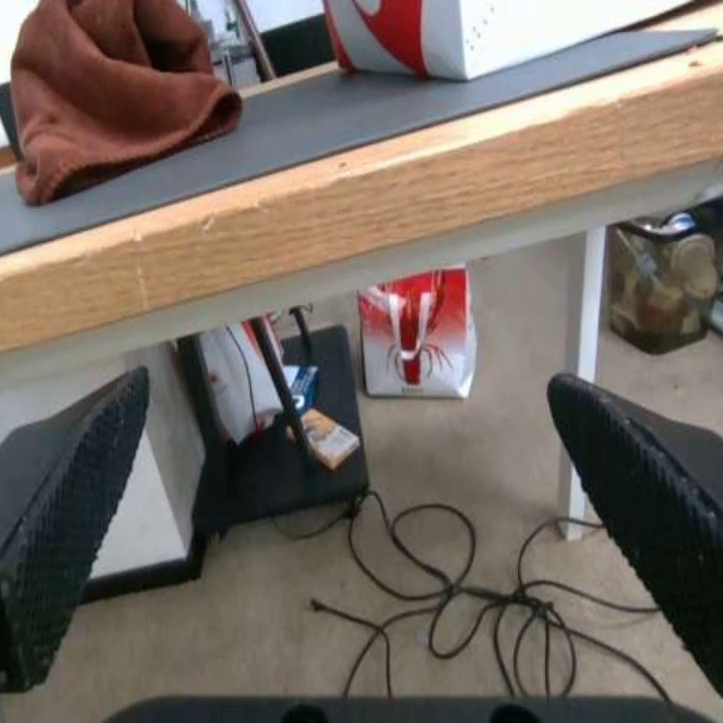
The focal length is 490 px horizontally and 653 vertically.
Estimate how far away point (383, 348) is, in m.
1.442
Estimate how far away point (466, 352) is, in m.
1.375
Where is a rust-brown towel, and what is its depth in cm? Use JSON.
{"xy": [114, 88], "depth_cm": 29.8}
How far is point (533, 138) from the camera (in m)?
0.159
